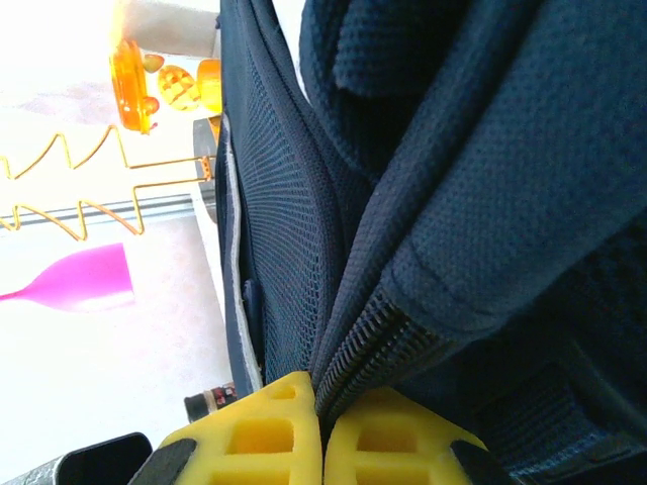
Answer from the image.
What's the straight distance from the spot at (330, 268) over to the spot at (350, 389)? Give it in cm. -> About 2.8cm.
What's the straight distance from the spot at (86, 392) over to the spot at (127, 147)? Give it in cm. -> About 43.1cm.
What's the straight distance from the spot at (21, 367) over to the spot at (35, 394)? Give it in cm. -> About 5.2cm.
